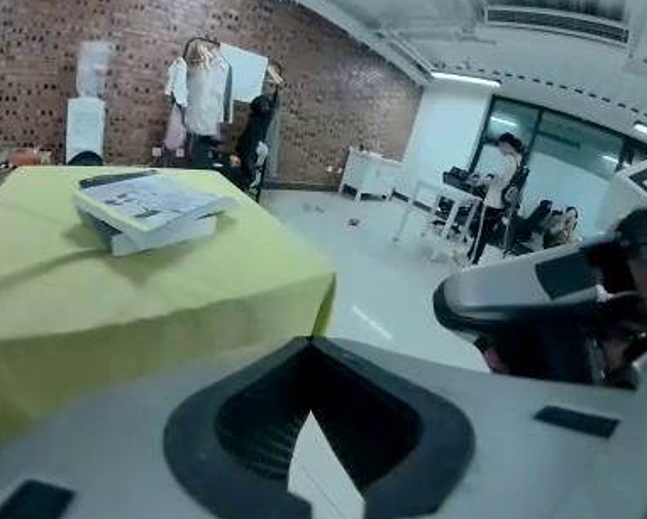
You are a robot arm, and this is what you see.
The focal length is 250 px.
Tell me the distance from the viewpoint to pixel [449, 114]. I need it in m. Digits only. 4.37
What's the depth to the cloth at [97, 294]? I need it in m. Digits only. 0.24
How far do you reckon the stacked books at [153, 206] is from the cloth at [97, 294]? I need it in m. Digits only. 0.18
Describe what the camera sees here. A wrist or gripper camera looks out over a table with a yellow-green cloth and a small pile of books, in a room with a brick wall, a clothes rack, a white cabinet and a person standing near a white table.
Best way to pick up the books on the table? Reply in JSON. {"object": "books", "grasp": "grip the top one by its edges, one at a time", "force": "gentle but firm", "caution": "keep it level so the item on top doesn't slide off"}
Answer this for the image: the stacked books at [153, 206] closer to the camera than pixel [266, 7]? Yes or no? Yes
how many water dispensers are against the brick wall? Just one
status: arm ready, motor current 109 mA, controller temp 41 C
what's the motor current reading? 109 mA
